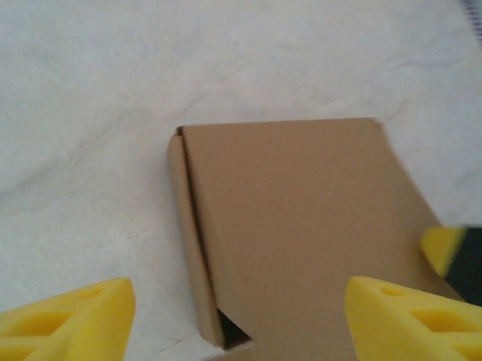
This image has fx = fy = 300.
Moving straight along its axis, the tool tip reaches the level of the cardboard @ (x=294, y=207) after 11.0 centimetres.
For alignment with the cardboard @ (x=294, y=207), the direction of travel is right.
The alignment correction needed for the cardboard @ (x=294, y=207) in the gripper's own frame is 4.0 centimetres to the right and 3.5 centimetres down.
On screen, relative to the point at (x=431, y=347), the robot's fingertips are higher.
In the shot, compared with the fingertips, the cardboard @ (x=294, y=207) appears higher.
